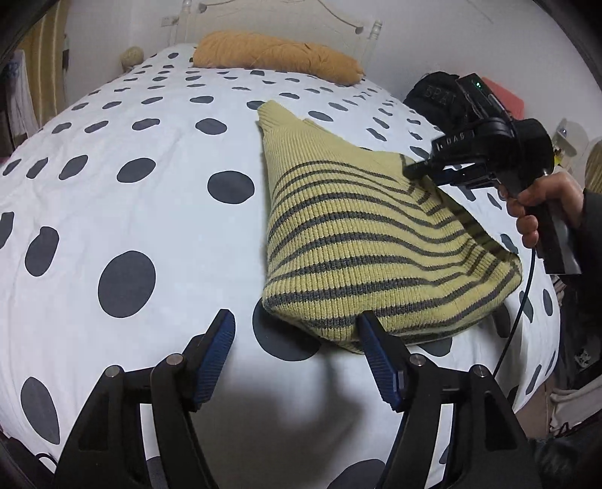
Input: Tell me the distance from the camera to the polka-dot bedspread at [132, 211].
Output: 20.0 cm, roughly.
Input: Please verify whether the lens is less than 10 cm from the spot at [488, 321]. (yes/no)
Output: No
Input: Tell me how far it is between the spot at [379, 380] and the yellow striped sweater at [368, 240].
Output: My estimate is 9.0 cm.
